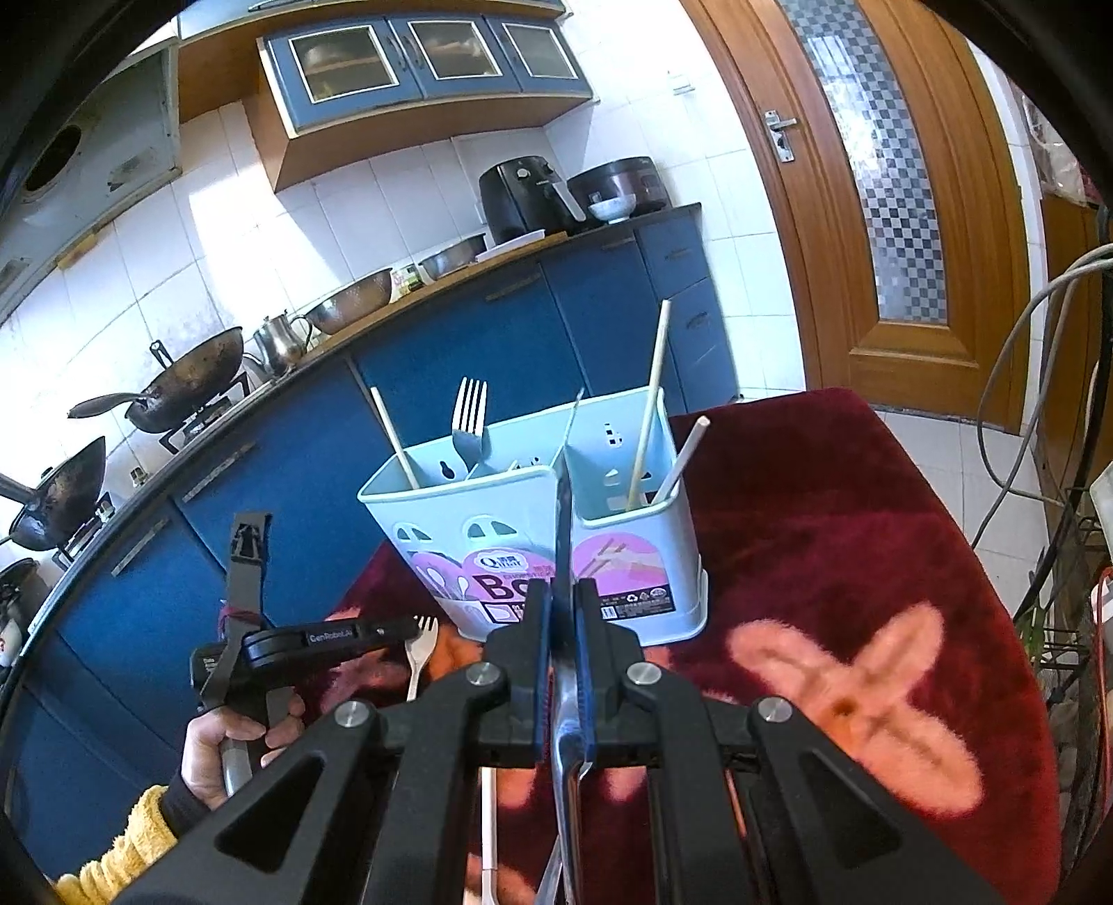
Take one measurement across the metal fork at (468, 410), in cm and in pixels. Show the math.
Real size ≈ 5.8 cm
Edge pixels: (465, 465), (471, 379)
Size in the image = √((471 − 465)² + (465 − 379)²) = 86 px
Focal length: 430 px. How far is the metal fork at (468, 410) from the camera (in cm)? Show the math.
Depth = focal length × real size ÷ size in the image = 430 × 5.8 ÷ 86 = 29.0 cm
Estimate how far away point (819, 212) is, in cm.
94.4
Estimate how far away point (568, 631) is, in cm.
10.9
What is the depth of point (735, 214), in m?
1.149
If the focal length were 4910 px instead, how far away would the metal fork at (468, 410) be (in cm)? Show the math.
Depth = focal length × real size ÷ size in the image = 4910 × 5.8 ÷ 86 = 331.1 cm
